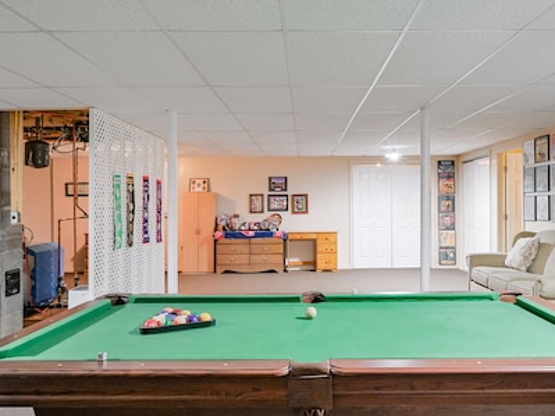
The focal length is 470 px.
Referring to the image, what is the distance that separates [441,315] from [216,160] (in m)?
7.95

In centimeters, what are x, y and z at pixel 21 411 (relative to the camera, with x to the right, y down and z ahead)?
(-173, 138, 332)

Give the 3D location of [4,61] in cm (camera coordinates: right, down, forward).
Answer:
(-180, -97, 326)

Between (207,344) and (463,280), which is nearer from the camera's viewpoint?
(207,344)

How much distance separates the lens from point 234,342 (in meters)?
1.98

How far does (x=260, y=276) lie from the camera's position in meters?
8.94

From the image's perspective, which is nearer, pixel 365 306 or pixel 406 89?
pixel 365 306

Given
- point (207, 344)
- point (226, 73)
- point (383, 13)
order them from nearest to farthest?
point (207, 344) → point (383, 13) → point (226, 73)

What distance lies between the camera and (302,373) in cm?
156

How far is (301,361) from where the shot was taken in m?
1.70

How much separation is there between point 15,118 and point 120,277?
1.97 metres

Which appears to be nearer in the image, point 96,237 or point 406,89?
point 406,89

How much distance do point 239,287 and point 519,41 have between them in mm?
5999

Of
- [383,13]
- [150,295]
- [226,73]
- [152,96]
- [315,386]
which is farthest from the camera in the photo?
[152,96]

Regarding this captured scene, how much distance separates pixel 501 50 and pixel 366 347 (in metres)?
2.13

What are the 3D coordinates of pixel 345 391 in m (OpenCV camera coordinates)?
(0.23, 0.62, 1.55)

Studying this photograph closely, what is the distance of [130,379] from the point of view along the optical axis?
1.61 metres

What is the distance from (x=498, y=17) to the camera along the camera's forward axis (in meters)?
2.33

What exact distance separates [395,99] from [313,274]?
5.33m

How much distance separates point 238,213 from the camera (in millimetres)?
9815

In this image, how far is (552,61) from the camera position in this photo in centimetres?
305

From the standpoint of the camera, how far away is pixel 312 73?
11.2ft

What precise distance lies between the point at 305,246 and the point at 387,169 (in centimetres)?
240
